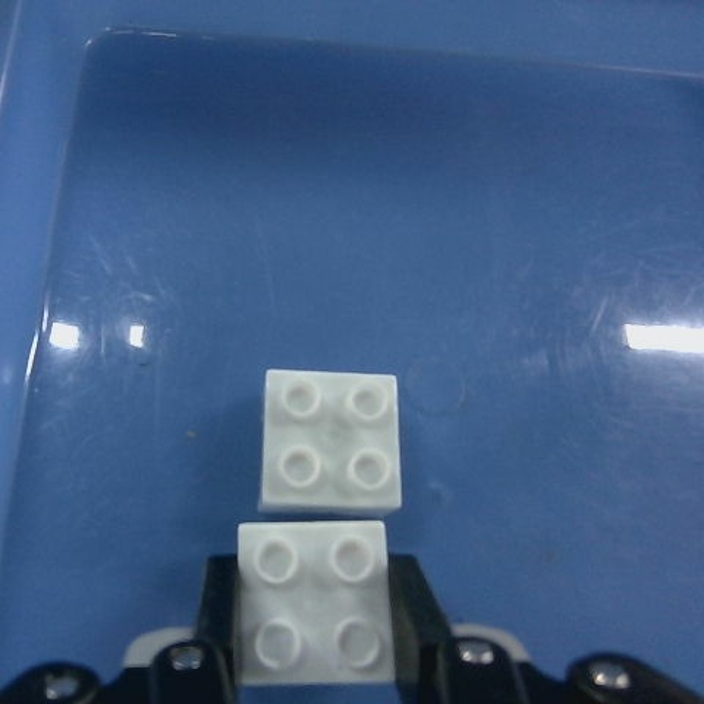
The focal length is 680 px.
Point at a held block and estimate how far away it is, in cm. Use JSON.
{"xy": [311, 602], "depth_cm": 13.8}
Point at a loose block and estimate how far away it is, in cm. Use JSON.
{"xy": [330, 442], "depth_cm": 15.6}
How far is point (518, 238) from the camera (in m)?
0.200
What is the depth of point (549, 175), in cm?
20.8
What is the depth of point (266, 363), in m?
0.183
